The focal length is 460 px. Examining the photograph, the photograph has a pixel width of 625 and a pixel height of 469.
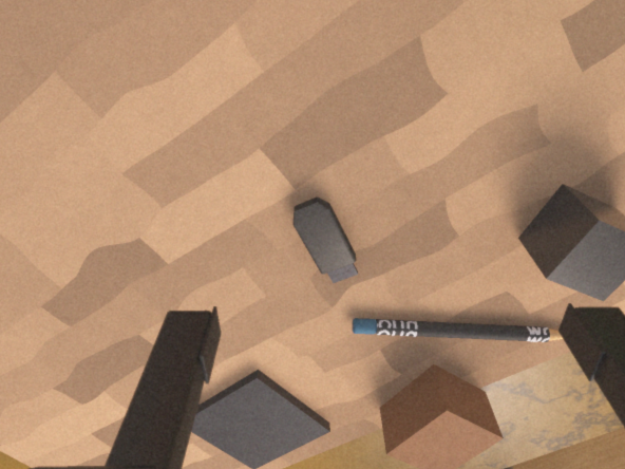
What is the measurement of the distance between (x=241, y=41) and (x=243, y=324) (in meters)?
0.152

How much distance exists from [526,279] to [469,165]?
3.12 inches

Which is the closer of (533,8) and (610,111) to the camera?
(533,8)

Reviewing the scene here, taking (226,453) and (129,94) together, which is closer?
(129,94)

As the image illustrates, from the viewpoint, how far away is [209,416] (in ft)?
0.976

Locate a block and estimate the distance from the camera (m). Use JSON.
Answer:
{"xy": [438, 423], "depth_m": 0.259}

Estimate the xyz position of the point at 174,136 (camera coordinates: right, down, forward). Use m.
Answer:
(-0.060, -0.043, 0.202)

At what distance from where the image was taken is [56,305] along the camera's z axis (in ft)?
0.835

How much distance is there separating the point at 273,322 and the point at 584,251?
0.523 ft

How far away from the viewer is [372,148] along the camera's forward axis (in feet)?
0.672

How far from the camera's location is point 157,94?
0.629ft

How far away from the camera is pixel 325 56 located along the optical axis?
184 millimetres

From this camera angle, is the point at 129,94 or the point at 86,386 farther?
the point at 86,386

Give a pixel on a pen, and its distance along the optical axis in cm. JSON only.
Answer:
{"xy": [454, 330], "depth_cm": 25.5}

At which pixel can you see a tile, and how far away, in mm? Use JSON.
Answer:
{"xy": [258, 420], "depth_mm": 300}

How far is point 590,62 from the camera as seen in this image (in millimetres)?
185

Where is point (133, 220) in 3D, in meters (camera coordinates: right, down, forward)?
(-0.087, -0.007, 0.225)

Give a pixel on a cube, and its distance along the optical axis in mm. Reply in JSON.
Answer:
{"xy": [585, 243], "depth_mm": 192}

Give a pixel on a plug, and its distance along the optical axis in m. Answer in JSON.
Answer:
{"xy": [325, 239], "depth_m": 0.220}

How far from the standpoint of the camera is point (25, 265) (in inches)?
9.42

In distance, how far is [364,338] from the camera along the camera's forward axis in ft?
0.883

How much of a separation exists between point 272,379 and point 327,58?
19.5 centimetres
